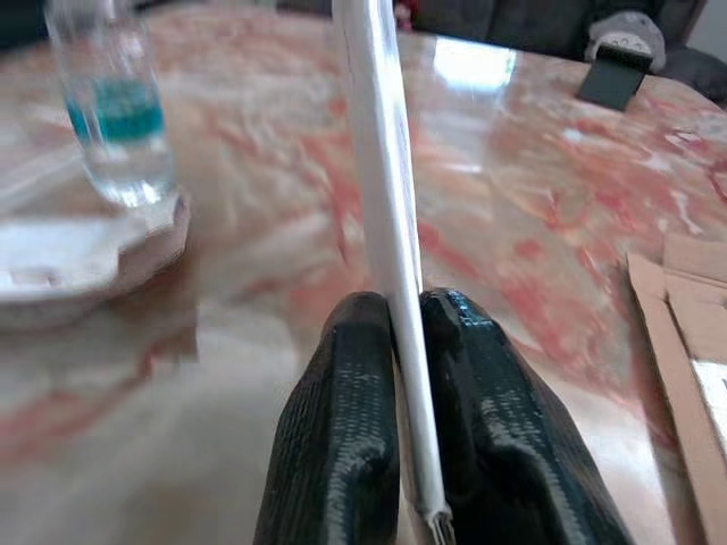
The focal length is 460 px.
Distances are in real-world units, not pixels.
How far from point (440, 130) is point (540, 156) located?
0.10 metres

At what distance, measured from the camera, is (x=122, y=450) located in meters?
0.18

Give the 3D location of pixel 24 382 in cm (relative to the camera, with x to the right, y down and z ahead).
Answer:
(-14.6, 4.8, 19.4)

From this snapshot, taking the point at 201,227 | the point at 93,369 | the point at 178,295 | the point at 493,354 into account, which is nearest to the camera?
the point at 493,354

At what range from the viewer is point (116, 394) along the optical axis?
194 millimetres

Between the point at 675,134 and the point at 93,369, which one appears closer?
the point at 93,369

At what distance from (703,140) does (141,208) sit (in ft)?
1.99

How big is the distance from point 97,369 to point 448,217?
0.23m

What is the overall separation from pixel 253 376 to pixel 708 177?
0.48 meters

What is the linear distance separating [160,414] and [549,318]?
0.669ft

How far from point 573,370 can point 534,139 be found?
1.015ft

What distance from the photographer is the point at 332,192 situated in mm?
339

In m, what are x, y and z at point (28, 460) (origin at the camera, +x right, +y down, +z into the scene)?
(-0.126, 0.071, 0.170)

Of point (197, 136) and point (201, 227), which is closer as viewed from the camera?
point (201, 227)

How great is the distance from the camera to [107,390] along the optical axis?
0.20 meters

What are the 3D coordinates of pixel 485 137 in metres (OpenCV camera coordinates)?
(0.118, -0.132, 0.456)

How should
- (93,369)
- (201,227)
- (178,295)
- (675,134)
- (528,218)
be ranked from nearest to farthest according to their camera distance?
1. (93,369)
2. (178,295)
3. (201,227)
4. (528,218)
5. (675,134)

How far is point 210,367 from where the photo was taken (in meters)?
0.21

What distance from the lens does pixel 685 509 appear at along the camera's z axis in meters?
0.18

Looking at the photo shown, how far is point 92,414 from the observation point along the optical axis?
7.34 inches

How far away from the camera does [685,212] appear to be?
38.3cm

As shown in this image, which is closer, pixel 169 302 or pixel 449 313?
pixel 449 313

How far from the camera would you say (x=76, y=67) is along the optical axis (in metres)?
0.25
